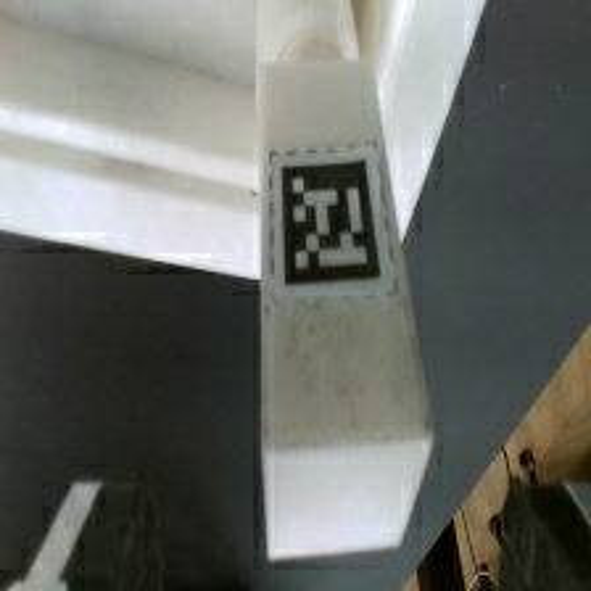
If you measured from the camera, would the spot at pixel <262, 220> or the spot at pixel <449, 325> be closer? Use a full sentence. Measured from the camera, the closer of the spot at pixel <262, 220> and the spot at pixel <449, 325> is the spot at pixel <262, 220>.
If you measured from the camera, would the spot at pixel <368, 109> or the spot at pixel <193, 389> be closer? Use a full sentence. Measured from the camera, the closer of the spot at pixel <368, 109> and the spot at pixel <193, 389> is the spot at pixel <368, 109>.
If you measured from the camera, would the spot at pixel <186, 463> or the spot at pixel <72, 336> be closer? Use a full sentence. Measured from the camera, the closer of the spot at pixel <186, 463> and the spot at pixel <72, 336> is the spot at pixel <72, 336>.
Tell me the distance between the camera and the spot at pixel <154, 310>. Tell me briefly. The spot at pixel <154, 310> is at a depth of 21.6cm.
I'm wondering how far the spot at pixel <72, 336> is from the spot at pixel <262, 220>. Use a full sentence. Going straight from the spot at pixel <262, 220> to the spot at pixel <72, 336> covers 17.0cm.
